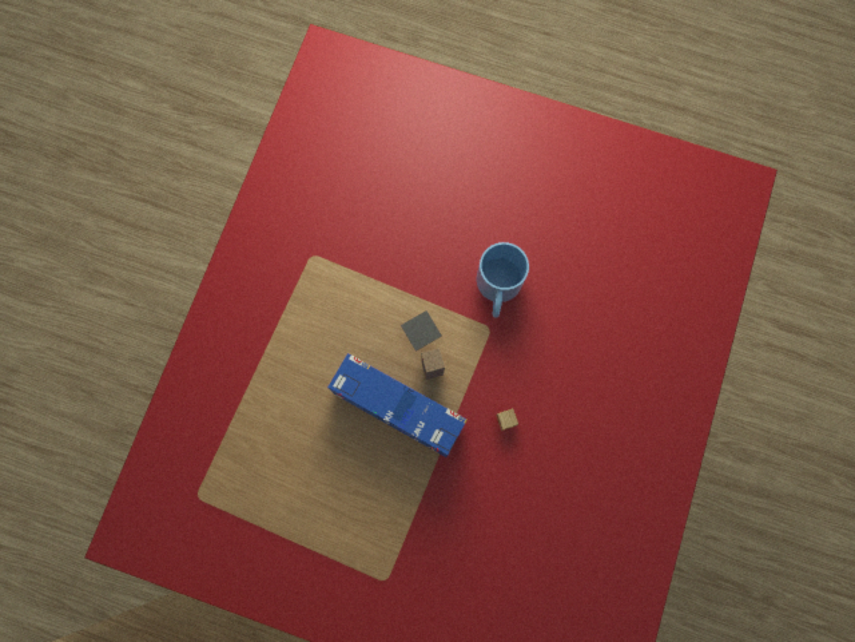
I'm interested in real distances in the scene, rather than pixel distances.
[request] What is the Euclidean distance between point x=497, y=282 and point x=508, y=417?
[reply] roughly 8.9 inches
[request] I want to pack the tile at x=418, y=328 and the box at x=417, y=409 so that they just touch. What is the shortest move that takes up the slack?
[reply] roughly 2.6 inches
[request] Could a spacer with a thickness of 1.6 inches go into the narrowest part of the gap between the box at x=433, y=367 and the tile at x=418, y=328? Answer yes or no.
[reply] no
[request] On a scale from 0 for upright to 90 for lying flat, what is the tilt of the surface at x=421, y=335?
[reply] roughly 90°
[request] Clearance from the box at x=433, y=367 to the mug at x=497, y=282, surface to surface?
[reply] roughly 4.1 inches
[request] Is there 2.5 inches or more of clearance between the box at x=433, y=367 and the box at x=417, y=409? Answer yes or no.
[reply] no
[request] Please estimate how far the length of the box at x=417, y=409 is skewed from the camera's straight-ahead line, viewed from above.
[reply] roughly 62°
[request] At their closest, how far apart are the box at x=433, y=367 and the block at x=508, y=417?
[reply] roughly 4.1 inches
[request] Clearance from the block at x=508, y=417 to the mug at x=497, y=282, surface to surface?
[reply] roughly 5.7 inches
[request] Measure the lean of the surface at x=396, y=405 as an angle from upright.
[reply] roughly 90°
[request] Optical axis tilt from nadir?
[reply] roughly 13°
